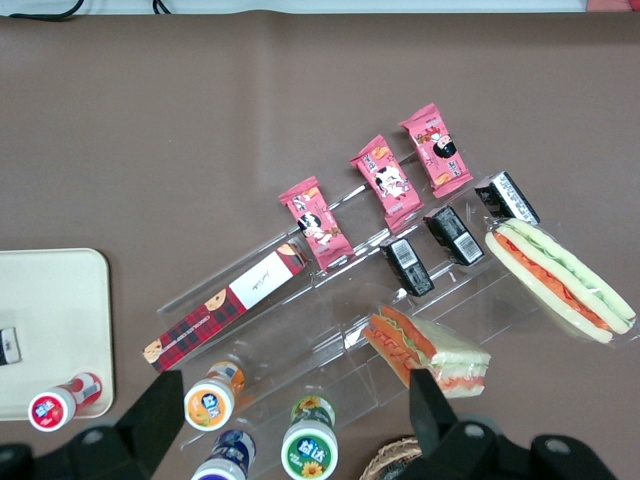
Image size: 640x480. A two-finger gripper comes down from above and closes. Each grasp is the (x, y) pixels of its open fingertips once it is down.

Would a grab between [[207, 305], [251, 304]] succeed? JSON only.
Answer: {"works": false, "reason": "too_narrow"}

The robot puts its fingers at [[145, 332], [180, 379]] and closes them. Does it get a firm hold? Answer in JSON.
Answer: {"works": false, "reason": "off_balance"}

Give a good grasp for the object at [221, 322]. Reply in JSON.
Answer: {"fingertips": [[215, 286], [242, 322]]}

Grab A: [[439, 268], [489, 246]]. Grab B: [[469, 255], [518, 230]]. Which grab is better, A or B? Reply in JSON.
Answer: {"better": "A", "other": "finger_hits_object"}

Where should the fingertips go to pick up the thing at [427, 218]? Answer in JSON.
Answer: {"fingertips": [[432, 253], [468, 221]]}

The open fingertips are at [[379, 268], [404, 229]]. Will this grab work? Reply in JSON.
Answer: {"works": true}

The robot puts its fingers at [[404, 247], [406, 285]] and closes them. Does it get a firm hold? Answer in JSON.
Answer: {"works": false, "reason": "too_narrow"}

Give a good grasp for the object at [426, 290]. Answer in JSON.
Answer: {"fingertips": [[385, 275], [423, 254]]}

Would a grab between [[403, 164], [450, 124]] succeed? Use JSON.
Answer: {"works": true}

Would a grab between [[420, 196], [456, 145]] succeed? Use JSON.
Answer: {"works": false, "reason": "blocked"}

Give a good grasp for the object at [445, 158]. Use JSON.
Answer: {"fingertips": [[406, 169], [456, 138]]}

